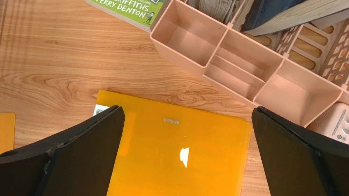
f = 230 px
(1) The organizer at (x=233, y=75) closer than 50 cm to the fingertips?
Solution: yep
(2) Is the white charger at (x=344, y=125) positioned to the left or right of the gripper in this frame?
Solution: right
(3) How far does the white charger at (x=344, y=125) lie from the point of view of this shot?
Solution: about 29 cm
